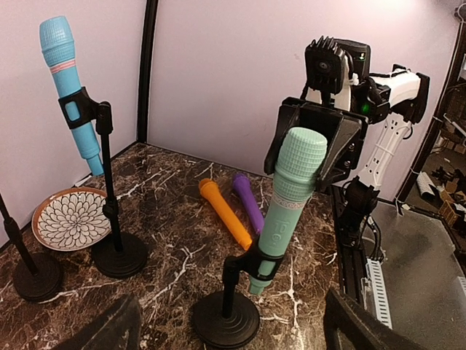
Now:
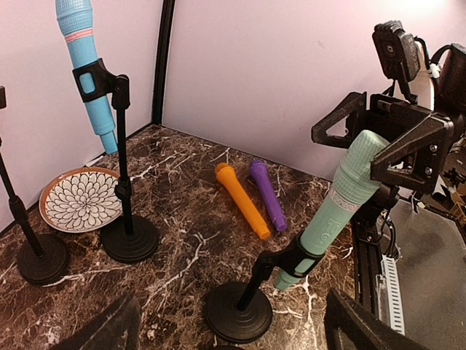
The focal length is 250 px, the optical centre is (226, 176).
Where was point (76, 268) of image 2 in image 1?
[69, 285]
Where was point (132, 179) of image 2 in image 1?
[119, 197]
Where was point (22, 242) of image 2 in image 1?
[17, 261]
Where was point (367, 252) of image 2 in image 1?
[351, 257]
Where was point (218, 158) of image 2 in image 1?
[202, 173]
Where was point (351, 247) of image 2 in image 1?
[335, 253]
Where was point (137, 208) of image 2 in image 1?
[126, 226]
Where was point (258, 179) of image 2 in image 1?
[240, 192]
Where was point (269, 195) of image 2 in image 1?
[252, 207]
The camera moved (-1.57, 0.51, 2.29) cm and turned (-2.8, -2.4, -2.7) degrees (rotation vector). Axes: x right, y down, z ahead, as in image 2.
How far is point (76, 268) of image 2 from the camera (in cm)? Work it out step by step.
Match in image 1: (69, 285)
Lens distortion: too large to triangulate
Estimated depth ≈ 36.7 cm
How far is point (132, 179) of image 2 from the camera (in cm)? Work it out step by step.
Match in image 1: (119, 197)
Lens distortion: too large to triangulate
Estimated depth ≈ 59.7 cm
